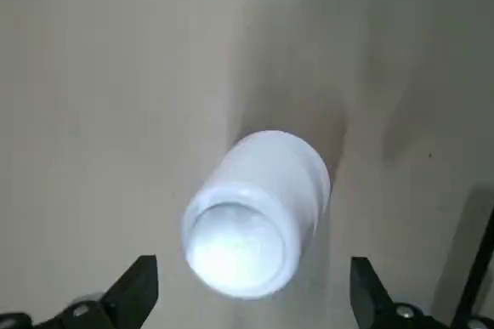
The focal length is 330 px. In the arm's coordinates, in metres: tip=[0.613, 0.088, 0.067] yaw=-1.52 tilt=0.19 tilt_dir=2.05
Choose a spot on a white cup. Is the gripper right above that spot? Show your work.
White cup: pixel (256, 212)
Where the gripper would land: (256, 263)
Offset right in the image ≈ 0.004 m
Offset up in the image ≈ 0.032 m
Image right, in the arm's axes = (cos(yaw), sin(yaw)) = (cos(-1.52), sin(-1.52)) = (0.051, -0.999)
Image up, in the arm's axes = (-sin(yaw), cos(yaw)) = (0.999, 0.051)
Move = offset right × image right + offset up × image up = 0.004 × (0.051, -0.999) + 0.032 × (0.999, 0.051) = (0.032, -0.002) m
Goal = tip + move = (0.613, 0.088) + (0.032, -0.002) = (0.645, 0.086) m
Distance to move = √(0.032² + (-0.002)²) = 0.032 m
Lined up (within 0.02 m)? 0.032 ≥ 0.02, so no
